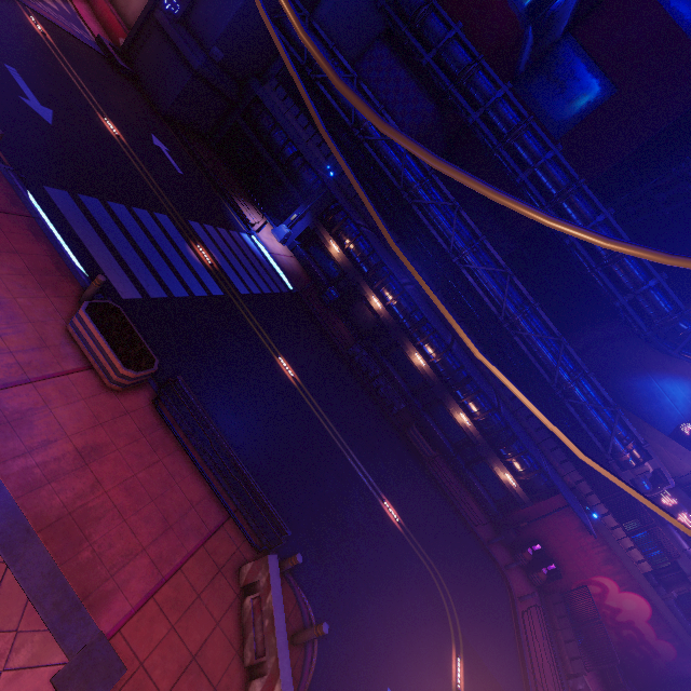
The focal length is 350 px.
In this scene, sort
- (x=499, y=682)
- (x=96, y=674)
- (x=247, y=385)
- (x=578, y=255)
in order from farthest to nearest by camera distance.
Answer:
1. (x=578, y=255)
2. (x=499, y=682)
3. (x=247, y=385)
4. (x=96, y=674)

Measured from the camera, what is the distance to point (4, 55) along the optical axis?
13555 millimetres

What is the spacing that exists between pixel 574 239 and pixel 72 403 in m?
26.2

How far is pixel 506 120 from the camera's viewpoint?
870 inches

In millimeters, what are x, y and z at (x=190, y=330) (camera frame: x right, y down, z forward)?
(-5535, -521, 12344)

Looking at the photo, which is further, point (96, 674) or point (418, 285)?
point (418, 285)

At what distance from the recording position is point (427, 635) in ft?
40.6

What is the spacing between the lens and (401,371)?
25484 mm

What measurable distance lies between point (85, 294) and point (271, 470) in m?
7.37

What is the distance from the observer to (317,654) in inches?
346

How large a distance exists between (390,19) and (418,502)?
3125 cm

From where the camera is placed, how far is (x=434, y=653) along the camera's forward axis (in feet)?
39.8

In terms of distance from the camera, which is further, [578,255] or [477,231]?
[578,255]

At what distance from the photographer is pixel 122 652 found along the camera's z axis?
19.3 feet

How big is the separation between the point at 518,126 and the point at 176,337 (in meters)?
23.8

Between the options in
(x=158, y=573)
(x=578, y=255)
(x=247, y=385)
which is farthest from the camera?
(x=578, y=255)

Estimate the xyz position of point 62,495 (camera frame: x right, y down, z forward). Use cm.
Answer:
(-537, 283, 654)

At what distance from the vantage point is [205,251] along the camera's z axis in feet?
54.2

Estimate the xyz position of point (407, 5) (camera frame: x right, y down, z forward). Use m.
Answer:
(4.10, -22.45, 22.84)

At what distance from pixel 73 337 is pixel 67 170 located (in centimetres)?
797

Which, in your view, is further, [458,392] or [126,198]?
[458,392]

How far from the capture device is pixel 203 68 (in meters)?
21.1

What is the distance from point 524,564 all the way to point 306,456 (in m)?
19.7
